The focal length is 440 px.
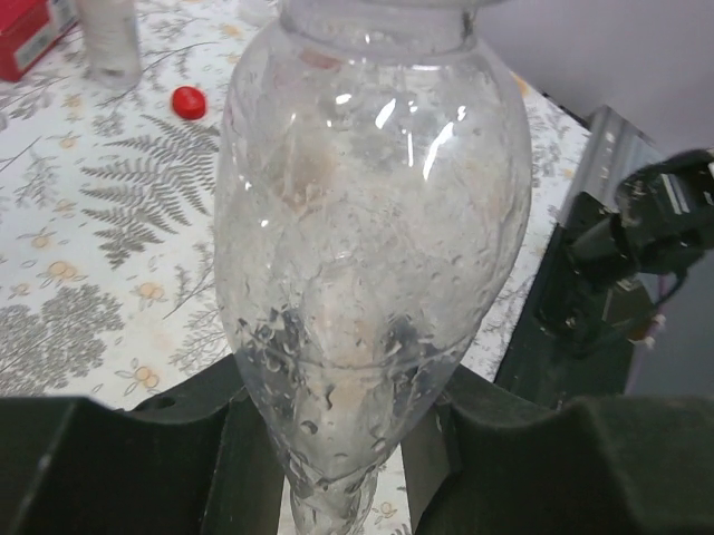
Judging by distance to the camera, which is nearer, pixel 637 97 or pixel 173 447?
pixel 173 447

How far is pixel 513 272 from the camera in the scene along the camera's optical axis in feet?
1.438

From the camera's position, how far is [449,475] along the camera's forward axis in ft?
0.188

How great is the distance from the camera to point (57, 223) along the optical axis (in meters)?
0.313

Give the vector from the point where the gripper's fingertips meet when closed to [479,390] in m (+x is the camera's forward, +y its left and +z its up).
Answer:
(-0.066, -0.026, -0.005)

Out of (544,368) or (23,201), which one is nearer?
(23,201)

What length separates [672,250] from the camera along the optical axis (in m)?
0.362

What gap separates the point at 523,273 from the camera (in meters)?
0.443

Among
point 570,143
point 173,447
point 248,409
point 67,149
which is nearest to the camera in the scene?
point 173,447

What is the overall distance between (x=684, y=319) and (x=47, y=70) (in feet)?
2.262

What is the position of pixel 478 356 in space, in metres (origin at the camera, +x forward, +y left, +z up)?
(0.385, -0.114, -0.074)

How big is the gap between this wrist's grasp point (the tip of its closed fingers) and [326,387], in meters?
0.094

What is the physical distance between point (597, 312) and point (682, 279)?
0.261 feet

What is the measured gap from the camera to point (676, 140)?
2.012 ft

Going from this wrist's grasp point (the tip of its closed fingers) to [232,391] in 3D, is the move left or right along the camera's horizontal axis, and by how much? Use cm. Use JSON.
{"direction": "left", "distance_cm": 2.1}

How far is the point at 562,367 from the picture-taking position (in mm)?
412

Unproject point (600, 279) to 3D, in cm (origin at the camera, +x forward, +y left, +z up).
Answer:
(44.5, -25.9, -0.8)

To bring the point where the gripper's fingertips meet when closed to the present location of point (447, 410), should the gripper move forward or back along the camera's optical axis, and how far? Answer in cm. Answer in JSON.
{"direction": "back", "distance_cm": 7.7}

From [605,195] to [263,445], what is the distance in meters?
0.582

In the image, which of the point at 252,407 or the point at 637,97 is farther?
the point at 637,97

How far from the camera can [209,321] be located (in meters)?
0.321

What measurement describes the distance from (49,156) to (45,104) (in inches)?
2.02

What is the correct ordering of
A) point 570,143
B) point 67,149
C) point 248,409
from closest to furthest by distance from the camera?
point 248,409, point 67,149, point 570,143

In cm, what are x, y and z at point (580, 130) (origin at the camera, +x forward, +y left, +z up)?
(58.3, -31.3, 18.9)

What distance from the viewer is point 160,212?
1.125 ft

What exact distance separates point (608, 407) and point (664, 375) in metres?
0.531

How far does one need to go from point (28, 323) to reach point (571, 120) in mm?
641
